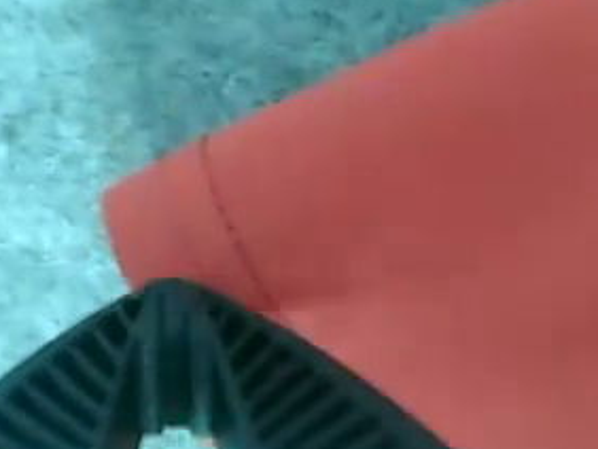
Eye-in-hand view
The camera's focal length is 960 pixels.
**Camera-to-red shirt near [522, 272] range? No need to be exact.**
132 mm

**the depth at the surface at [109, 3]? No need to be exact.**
145 mm

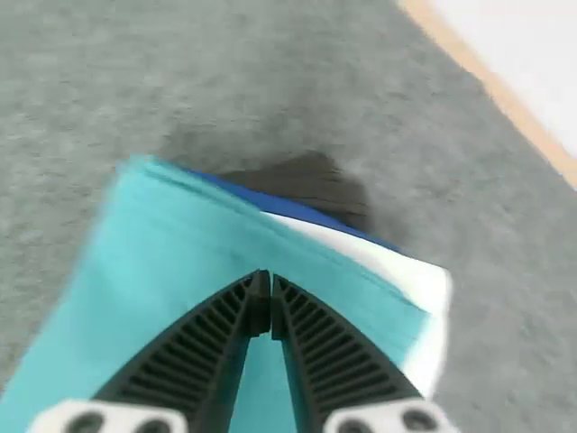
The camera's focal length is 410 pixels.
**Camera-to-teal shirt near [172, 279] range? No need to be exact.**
174 mm

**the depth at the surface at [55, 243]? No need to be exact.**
232 mm

